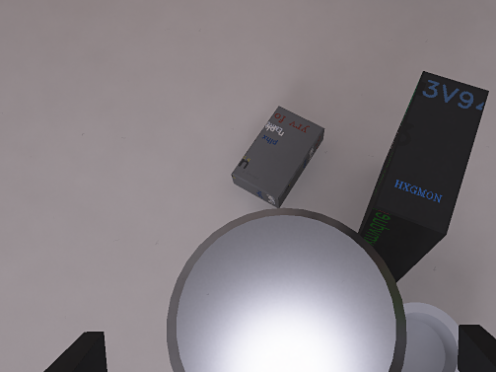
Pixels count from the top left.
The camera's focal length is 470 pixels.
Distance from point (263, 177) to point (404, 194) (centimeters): 10.3
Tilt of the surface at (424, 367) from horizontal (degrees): 0
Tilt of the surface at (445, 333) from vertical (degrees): 4
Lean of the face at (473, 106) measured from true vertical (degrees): 90
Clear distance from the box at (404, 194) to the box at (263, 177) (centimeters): 3.9
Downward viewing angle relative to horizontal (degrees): 66
